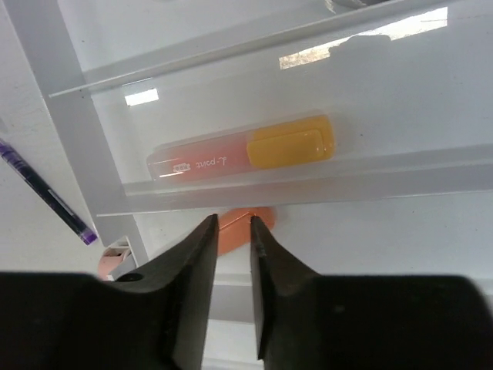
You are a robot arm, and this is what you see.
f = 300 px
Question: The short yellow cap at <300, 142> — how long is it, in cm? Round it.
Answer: 5 centimetres

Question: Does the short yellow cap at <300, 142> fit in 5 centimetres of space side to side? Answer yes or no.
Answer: yes

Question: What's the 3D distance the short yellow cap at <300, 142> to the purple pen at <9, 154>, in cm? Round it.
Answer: 25 centimetres

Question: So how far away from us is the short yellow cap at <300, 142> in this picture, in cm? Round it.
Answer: 16 centimetres

